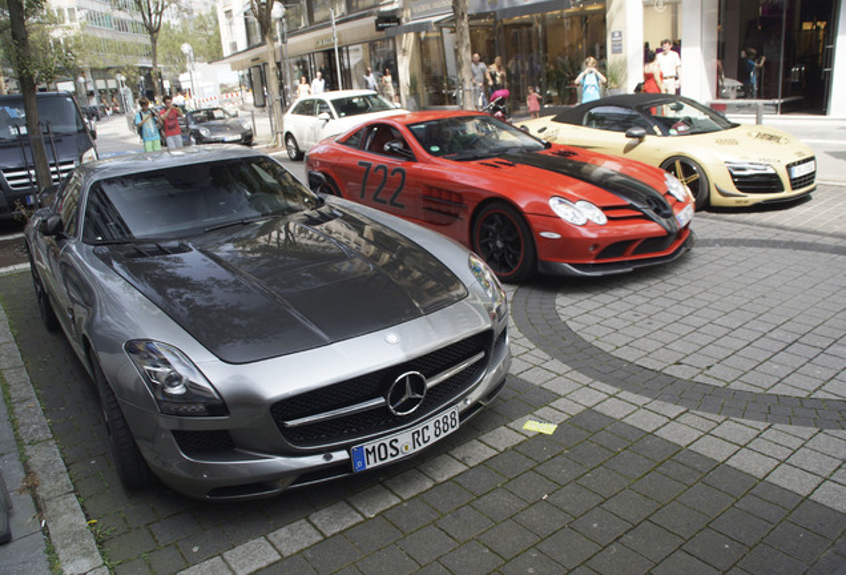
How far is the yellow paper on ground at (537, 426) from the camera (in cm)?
388.8
